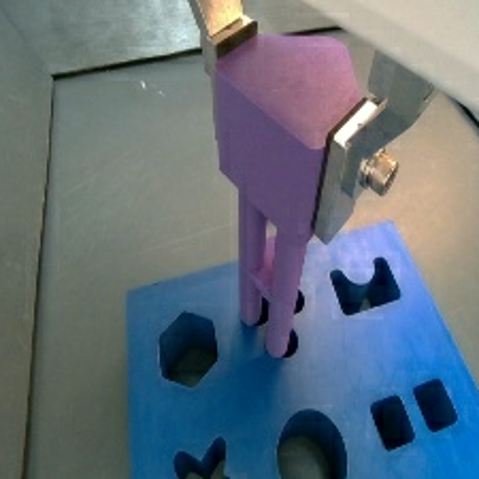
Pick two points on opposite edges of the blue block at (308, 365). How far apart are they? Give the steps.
True span ≈ 23.2 cm
Edges: (128, 365), (465, 365)
Span in pixels = 465 − 128 = 337 px
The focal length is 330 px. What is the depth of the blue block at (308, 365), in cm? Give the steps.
Depth = focal length × true span / span in pixels = 330 × 23.2 / 337 = 22.7 cm
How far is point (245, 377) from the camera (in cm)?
22.3
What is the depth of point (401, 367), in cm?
23.0
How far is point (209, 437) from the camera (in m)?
0.205
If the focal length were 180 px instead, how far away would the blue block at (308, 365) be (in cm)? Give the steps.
Depth = focal length × true span / span in pixels = 180 × 23.2 / 337 = 12.4 cm
